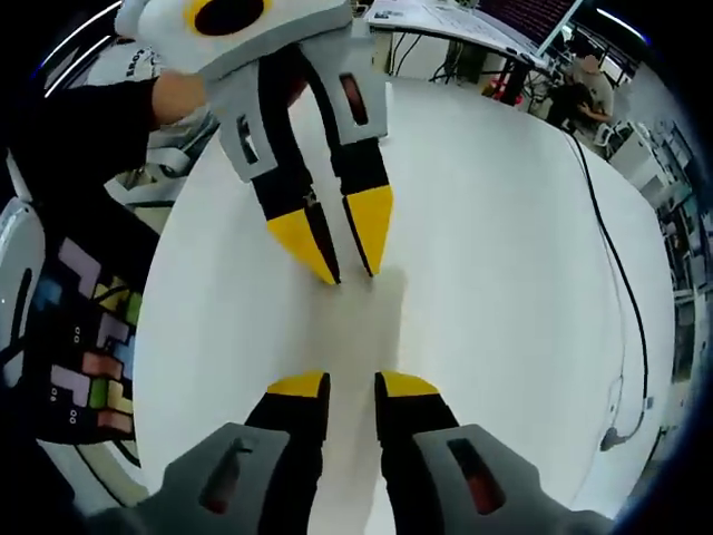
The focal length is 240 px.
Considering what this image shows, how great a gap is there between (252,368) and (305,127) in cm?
25.4

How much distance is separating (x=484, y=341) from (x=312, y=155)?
23.4 cm

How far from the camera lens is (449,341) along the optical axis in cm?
16.0

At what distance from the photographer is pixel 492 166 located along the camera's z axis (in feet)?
0.704

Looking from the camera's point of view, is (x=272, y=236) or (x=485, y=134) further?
(x=485, y=134)

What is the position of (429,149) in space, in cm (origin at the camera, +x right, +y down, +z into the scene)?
(8.2, -12.5, 22.0)

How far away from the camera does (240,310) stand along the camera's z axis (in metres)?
0.171

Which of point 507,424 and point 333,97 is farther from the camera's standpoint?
point 507,424

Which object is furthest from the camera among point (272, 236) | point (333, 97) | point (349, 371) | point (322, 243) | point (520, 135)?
point (520, 135)

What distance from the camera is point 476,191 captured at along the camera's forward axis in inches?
7.98

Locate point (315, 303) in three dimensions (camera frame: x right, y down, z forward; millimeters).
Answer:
(-28, 27, 172)

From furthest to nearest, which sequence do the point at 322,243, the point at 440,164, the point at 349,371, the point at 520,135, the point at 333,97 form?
the point at 520,135 > the point at 440,164 > the point at 349,371 > the point at 322,243 > the point at 333,97

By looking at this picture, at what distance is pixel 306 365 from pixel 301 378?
66 millimetres

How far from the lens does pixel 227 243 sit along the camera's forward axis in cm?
19.1

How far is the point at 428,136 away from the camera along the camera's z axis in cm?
22.8

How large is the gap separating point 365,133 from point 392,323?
12.7 centimetres

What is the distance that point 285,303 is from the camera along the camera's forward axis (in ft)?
0.565

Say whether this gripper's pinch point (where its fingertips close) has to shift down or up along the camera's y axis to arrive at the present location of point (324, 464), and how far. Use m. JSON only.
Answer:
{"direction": "down", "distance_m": 0.094}

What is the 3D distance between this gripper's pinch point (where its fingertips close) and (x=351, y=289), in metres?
0.062

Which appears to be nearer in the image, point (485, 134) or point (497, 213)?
point (497, 213)

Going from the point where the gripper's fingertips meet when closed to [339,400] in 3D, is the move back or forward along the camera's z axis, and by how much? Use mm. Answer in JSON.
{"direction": "forward", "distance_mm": 21}

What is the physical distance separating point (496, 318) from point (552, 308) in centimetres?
7.3

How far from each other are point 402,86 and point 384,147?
0.157 meters

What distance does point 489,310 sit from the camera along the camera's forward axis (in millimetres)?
166

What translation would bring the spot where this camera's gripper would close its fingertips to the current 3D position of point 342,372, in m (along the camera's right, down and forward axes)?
(-0.019, 0.020, 0.028)

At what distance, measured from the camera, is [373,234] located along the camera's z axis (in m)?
0.110

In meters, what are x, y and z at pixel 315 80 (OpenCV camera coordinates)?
(-0.017, -0.083, 0.080)
